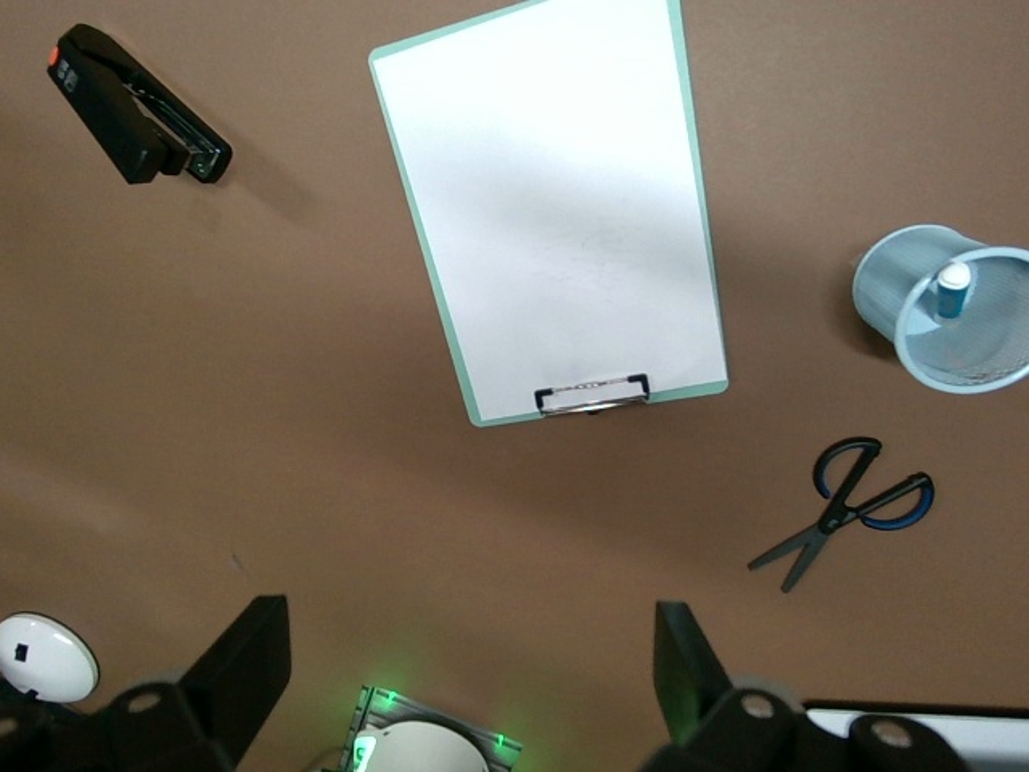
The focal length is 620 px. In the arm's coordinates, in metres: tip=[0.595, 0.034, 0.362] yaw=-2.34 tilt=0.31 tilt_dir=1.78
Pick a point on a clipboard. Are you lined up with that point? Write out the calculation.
Clipboard: at (541, 121)
Going straight down, the gripper lands at: (580, 299)
Offset right in the picture ≈ -0.033 m
Offset up in the picture ≈ 0.133 m
Picture right, in the arm's axes = (cos(yaw), sin(yaw)) = (cos(-2.34), sin(-2.34)) = (-0.696, -0.718)
Picture up, in the arm's axes = (-sin(yaw), cos(yaw)) = (0.718, -0.696)
Move = offset right * picture right + offset up * picture up = -0.033 * (-0.696, -0.718) + 0.133 * (0.718, -0.696) = (0.118, -0.069) m
New position = tip + move = (0.595, 0.034) + (0.118, -0.069) = (0.713, -0.035) m
Distance to move = sqrt(0.118^2 + (-0.069)^2) = 0.137 m
Lined up (within 0.02 m)? 0.137 >= 0.02, so no
